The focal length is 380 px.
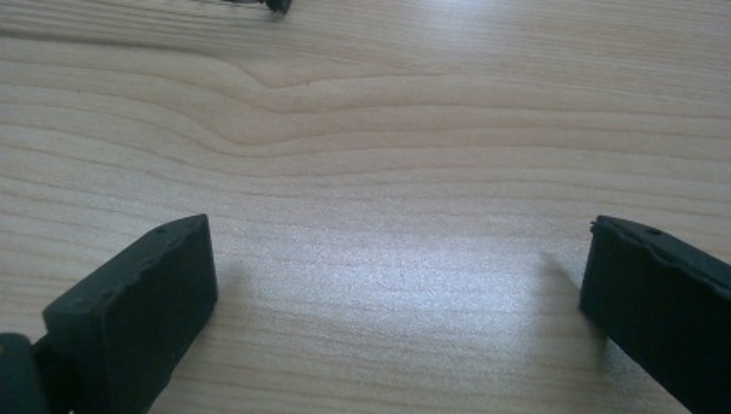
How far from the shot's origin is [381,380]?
0.298ft

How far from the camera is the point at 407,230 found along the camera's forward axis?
0.354 feet

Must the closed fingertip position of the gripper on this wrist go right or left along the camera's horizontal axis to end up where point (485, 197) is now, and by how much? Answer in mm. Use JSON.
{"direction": "right", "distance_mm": 27}

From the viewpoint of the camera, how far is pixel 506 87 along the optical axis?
132 millimetres

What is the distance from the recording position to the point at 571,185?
0.376ft

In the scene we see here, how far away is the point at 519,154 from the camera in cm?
11.9

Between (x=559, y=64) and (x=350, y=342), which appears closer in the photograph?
(x=350, y=342)

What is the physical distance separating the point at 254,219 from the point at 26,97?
0.096 metres

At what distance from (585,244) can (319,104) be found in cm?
9.3

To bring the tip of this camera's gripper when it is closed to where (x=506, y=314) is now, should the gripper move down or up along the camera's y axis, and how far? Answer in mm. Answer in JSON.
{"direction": "down", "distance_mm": 22}

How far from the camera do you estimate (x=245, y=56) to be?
0.453ft

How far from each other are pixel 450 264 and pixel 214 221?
6.9 cm

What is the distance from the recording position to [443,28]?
144 mm

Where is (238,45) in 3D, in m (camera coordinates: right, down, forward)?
(-0.047, -0.060, 0.140)

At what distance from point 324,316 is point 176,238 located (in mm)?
43

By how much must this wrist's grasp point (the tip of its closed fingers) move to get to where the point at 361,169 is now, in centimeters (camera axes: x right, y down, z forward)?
(-1.0, -1.8, 0.4)

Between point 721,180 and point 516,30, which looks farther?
point 516,30

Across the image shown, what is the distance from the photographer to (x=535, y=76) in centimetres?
13.4

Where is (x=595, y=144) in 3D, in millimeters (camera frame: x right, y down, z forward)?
(75, -20, 121)

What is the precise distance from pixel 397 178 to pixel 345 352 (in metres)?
0.052

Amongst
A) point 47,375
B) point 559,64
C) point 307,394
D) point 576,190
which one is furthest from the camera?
point 559,64

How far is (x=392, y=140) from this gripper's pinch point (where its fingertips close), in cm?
2.9

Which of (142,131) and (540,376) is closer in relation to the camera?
(540,376)

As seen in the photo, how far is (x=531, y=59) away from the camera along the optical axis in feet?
0.450

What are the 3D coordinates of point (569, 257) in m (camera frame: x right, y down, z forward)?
(0.057, 0.014, 0.105)

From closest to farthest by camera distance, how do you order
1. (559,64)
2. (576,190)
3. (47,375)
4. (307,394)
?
1. (47,375)
2. (307,394)
3. (576,190)
4. (559,64)

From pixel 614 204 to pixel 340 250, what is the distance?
83 millimetres
